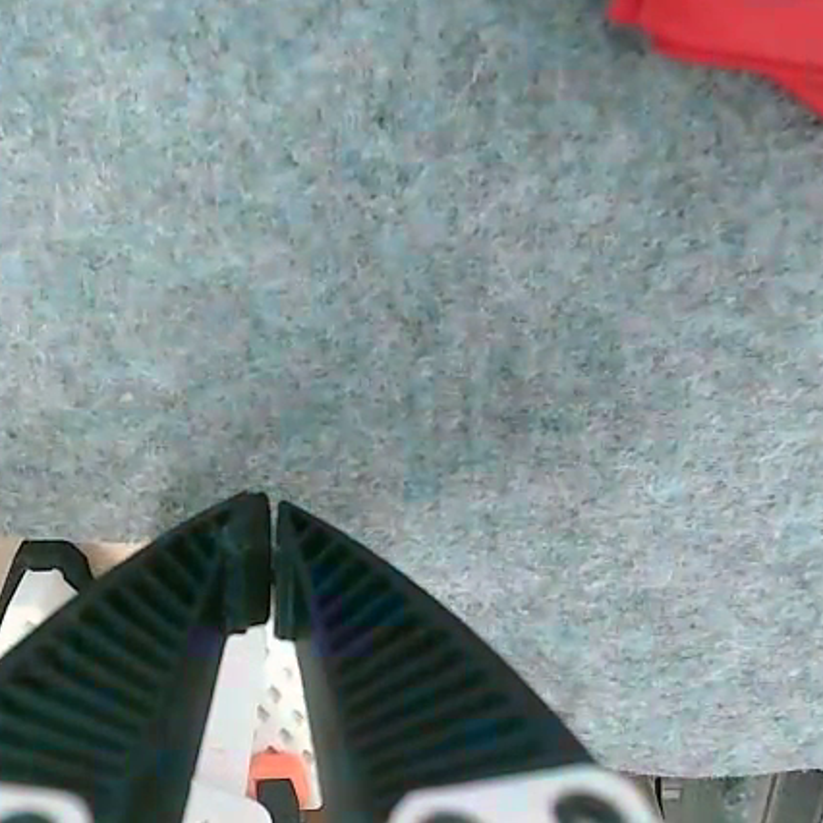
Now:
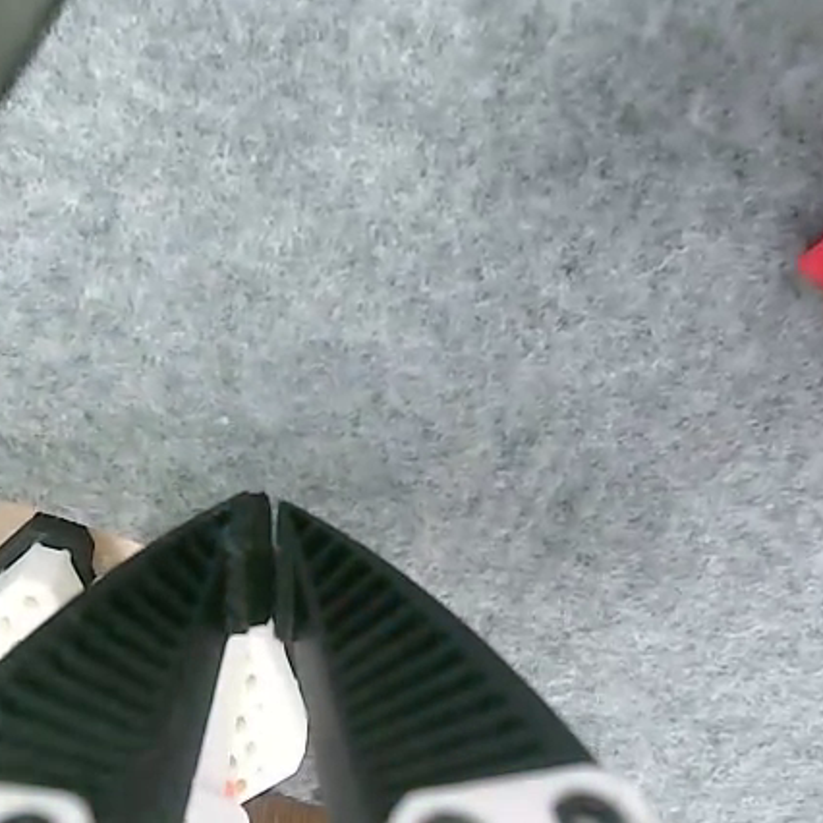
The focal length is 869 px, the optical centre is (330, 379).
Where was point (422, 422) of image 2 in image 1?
[313, 333]
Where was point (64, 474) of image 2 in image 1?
[17, 496]
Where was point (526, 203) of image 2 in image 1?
[301, 68]
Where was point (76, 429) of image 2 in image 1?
[6, 450]
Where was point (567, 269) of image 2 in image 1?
[377, 121]
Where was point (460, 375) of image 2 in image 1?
[326, 272]
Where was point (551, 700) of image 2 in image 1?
[595, 586]
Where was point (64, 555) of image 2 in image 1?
[54, 574]
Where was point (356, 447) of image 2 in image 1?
[262, 381]
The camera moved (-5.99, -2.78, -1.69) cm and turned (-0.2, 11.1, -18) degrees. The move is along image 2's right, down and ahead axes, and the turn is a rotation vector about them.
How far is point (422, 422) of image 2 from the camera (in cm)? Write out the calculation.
Match in image 1: (313, 333)
Lens distortion: small
With the camera's turn undone = (313, 333) rotated by (0.2, -11.1, 18) degrees = (161, 299)
Disparity in x = 161 - 422 = -261 px
Pixels from centre = 161 - 330 = -169 px
Depth = (focal length * move right - pixels from centre * move ahead) / disparity = (869 * (-5.99) - (-169) * (-1.69)) / (-261) = (-5205.31 - 285.61) / (-261) = -5490.92 / (-261) = 21.0 cm
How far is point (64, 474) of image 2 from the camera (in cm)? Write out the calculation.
Match in image 1: (17, 496)
Lens distortion: small
With the camera's turn undone = (17, 496) rotated by (0.2, -11.1, 18) degrees = (-211, 364)
Disparity in x = -211 - 64 = -275 px
Pixels from centre = -211 - 330 = -541 px
Depth = (focal length * move right - pixels from centre * move ahead) / disparity = (869 * (-5.99) - (-541) * (-1.69)) / (-275) = (-5205.31 - 914.29) / (-275) = -6119.6 / (-275) = 22.3 cm
